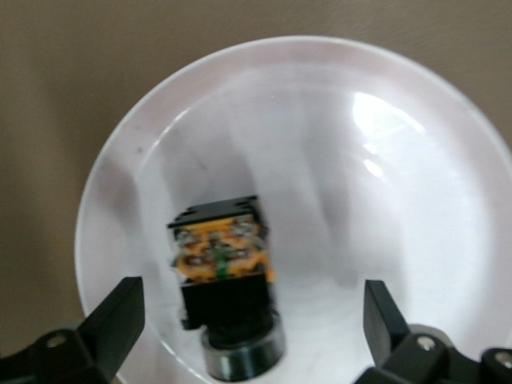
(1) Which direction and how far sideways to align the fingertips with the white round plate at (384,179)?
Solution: Right 5.4 cm.
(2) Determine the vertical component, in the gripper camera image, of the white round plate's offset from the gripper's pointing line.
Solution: Up 4.8 cm.
